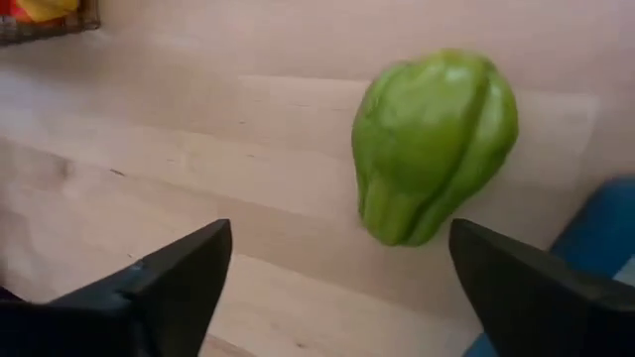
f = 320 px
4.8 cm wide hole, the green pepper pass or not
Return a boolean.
false
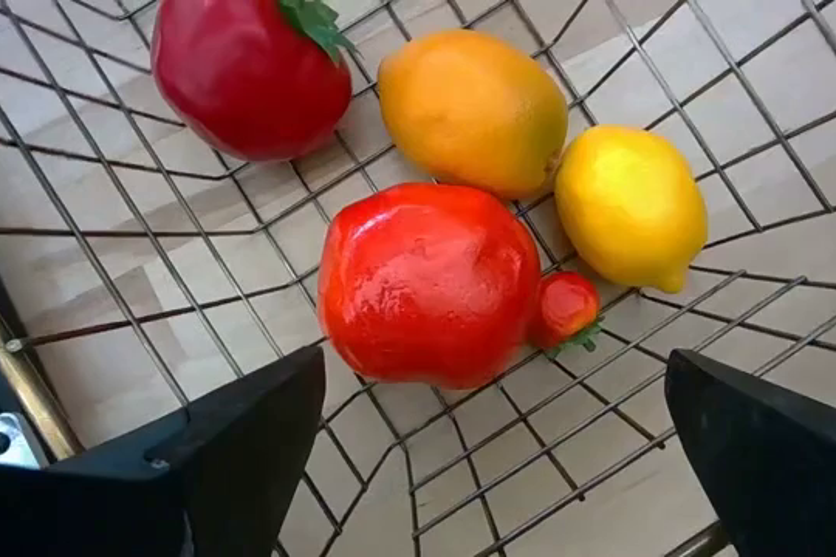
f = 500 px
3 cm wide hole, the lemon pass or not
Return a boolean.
false
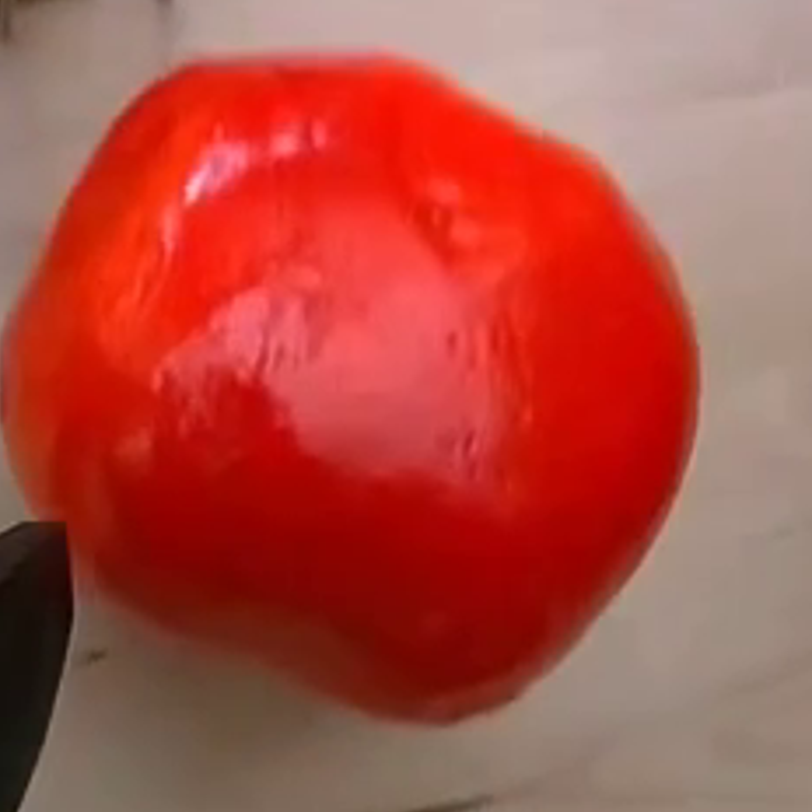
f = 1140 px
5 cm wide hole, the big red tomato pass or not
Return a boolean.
false
